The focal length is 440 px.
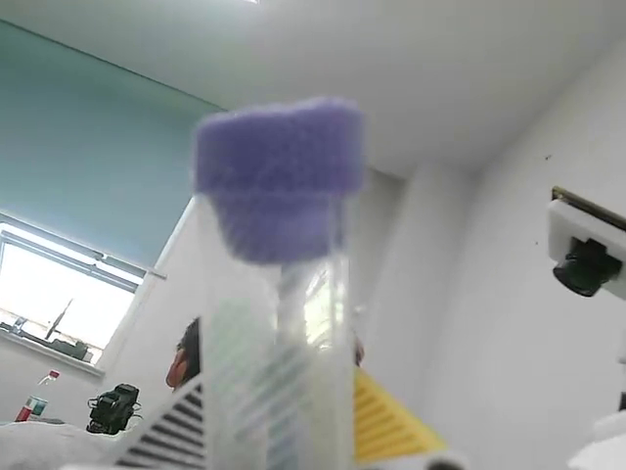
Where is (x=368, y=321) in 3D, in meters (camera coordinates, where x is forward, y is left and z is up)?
(1.992, -0.298, -0.405)

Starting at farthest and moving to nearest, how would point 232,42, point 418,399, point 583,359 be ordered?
1. point 232,42
2. point 418,399
3. point 583,359

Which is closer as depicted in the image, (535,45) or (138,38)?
(535,45)

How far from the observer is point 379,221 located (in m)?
2.573

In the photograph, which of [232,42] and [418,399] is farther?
[232,42]

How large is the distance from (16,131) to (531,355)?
2.936 m

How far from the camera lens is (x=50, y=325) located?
224.6cm

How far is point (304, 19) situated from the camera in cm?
213.6

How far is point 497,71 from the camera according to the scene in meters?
1.980

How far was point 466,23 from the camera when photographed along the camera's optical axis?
1.862 metres

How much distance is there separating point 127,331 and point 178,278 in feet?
1.171

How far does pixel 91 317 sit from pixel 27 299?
1.135 feet

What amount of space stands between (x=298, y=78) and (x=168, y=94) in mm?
1002

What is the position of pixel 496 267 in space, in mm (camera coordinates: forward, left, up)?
(1704, -743, -140)

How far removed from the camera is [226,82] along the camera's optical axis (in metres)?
2.678

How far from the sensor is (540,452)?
1059 millimetres

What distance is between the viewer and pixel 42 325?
7.368 ft

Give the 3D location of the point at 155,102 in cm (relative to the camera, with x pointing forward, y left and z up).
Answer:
(289.4, 95.4, 83.7)

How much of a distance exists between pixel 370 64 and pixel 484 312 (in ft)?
4.260

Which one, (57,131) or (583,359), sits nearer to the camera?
(583,359)

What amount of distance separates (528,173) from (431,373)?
3.000 feet

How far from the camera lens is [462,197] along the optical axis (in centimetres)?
233.1

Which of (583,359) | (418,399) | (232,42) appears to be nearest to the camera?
(583,359)
